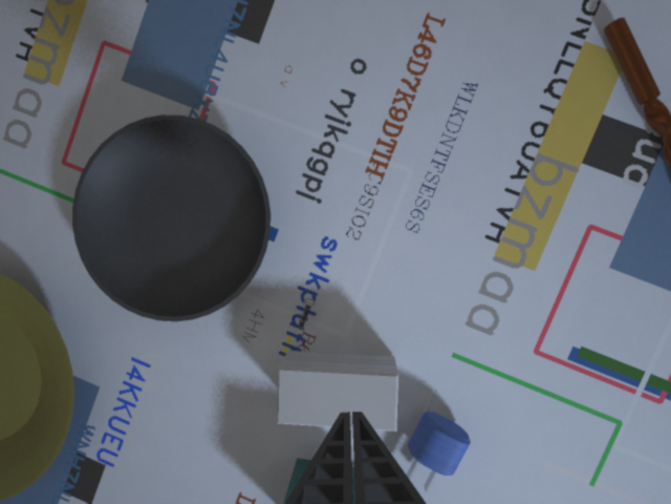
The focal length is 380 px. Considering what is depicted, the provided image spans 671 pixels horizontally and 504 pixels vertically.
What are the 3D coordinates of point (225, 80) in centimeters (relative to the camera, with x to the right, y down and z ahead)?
(-7.1, -11.1, 24.7)

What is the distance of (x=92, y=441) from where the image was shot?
0.27 m

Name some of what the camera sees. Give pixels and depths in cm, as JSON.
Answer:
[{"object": "bolt", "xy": [306, 312], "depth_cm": 24.5}, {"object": "bowl", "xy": [171, 217], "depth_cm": 25.0}, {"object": "block", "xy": [337, 389], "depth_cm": 21.5}, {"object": "plug", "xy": [437, 446], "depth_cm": 22.3}]

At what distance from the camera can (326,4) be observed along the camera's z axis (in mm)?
240

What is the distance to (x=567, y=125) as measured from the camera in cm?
23.2

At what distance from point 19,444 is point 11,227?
14.9 cm

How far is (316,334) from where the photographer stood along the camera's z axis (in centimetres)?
24.9

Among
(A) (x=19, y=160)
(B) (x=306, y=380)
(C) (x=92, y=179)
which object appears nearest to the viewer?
(B) (x=306, y=380)

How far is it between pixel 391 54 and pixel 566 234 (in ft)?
0.51

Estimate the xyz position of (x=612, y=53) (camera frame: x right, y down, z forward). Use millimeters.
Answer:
(166, -119, 228)

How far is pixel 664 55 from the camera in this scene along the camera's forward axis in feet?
0.74

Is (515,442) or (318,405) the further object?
(515,442)

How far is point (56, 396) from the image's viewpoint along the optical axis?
252 mm

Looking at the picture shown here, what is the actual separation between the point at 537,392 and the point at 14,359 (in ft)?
1.15

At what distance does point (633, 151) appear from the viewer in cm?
23.0

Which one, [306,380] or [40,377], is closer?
[306,380]

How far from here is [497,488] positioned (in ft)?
0.80

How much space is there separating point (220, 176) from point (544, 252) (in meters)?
0.21
